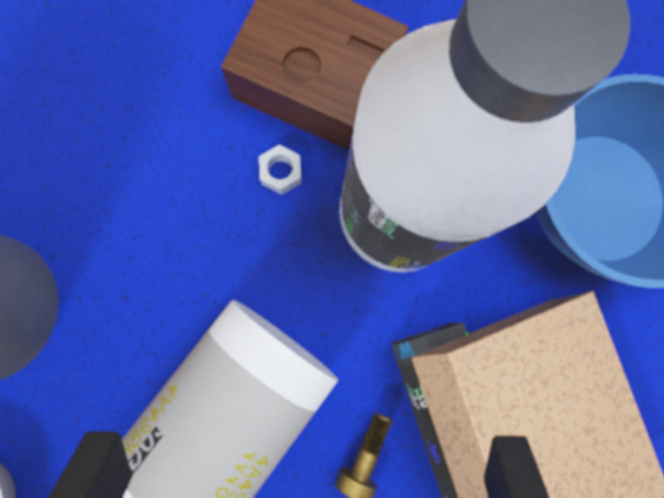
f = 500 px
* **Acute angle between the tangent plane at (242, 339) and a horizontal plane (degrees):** 26 degrees
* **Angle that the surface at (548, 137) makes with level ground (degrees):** 62 degrees
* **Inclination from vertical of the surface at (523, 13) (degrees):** 90 degrees
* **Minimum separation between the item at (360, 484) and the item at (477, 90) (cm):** 7 cm
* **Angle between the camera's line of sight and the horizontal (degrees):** 82 degrees
